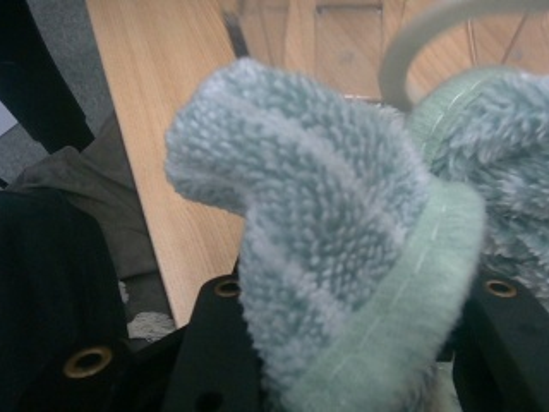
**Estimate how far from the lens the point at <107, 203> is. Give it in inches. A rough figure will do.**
~13 inches.

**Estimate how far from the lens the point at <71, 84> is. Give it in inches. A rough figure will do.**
~45 inches.

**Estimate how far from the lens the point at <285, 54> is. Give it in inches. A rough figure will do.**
~9 inches.

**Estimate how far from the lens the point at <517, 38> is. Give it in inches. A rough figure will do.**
~8 inches.

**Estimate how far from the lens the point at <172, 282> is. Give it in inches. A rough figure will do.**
~7 inches.

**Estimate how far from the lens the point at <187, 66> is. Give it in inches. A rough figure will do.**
~10 inches.

